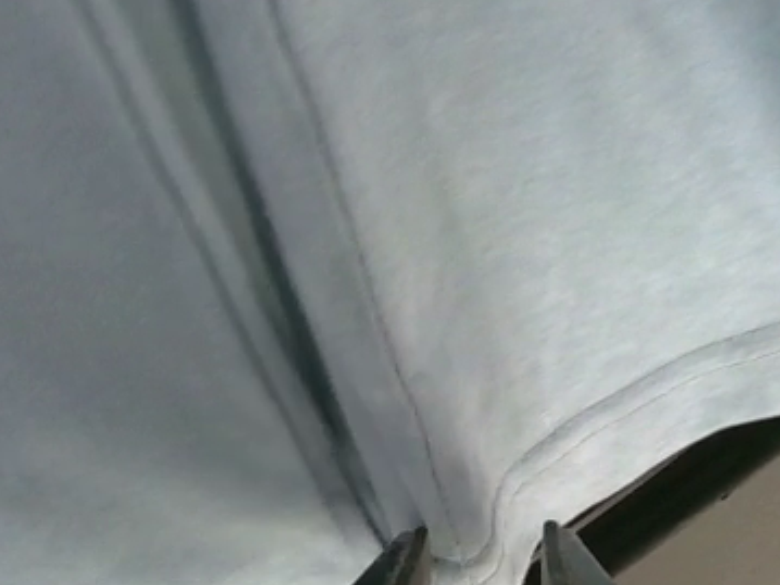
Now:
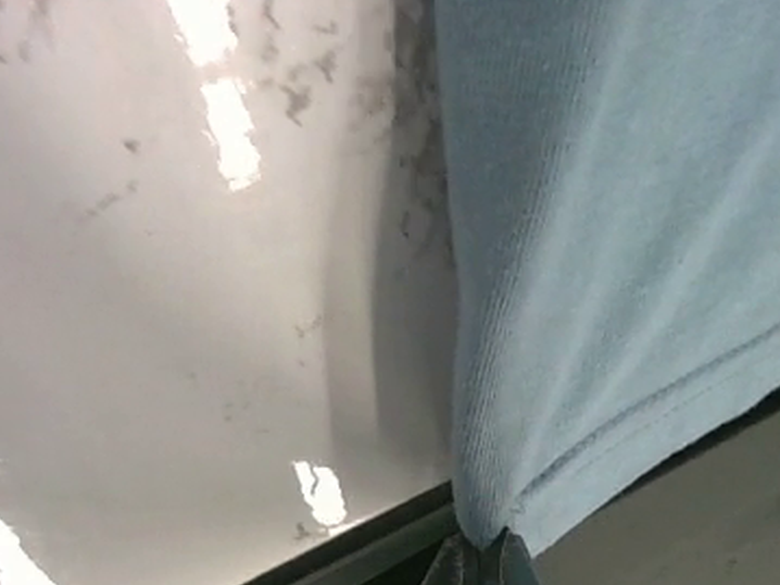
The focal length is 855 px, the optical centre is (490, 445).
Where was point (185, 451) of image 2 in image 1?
out of view
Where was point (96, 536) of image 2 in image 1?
out of view
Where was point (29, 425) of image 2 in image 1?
out of view
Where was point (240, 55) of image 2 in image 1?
out of view
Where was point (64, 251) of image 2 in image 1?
out of view
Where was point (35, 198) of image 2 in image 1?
out of view
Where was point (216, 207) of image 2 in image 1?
out of view
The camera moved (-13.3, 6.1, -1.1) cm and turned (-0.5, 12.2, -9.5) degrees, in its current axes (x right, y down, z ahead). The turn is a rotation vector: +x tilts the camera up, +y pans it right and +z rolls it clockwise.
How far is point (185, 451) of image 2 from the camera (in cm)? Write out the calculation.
Same point in image 1: out of view, so can't triangulate
Depth ≈ 11.9 cm
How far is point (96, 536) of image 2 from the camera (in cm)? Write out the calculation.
Same point in image 1: out of view, so can't triangulate
Depth ≈ 11.9 cm
